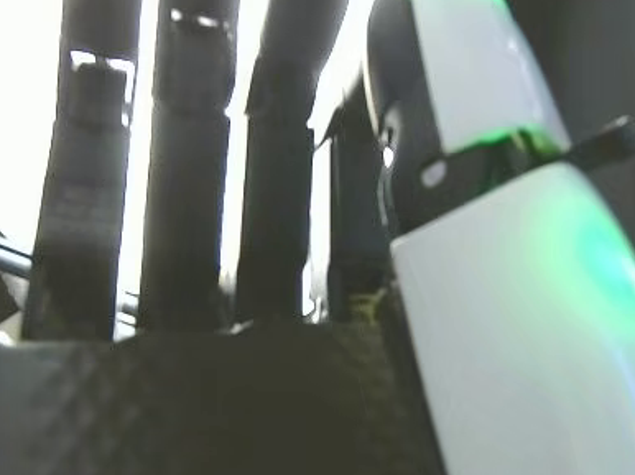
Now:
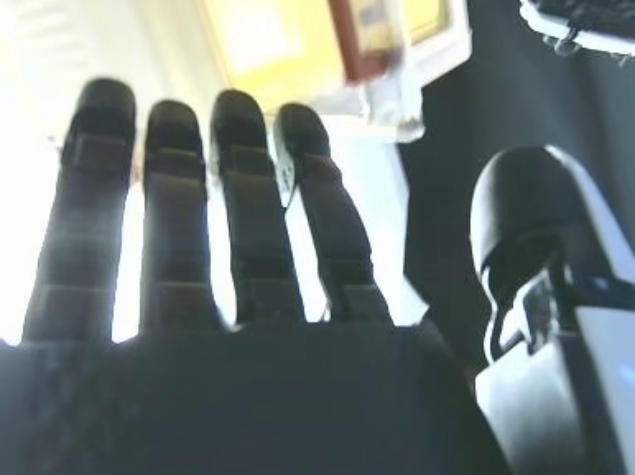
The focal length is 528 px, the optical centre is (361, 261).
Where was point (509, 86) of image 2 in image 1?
out of view
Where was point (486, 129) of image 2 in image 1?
out of view
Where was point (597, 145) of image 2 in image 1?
out of view
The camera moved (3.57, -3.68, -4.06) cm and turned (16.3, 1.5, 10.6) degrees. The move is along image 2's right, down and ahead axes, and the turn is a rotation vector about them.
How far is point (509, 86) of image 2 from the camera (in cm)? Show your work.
Same point in image 1: out of view, so can't triangulate
Estimated depth ≈ 82.3 cm
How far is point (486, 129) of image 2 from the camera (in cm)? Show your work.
Same point in image 1: out of view, so can't triangulate
Estimated depth ≈ 87.0 cm
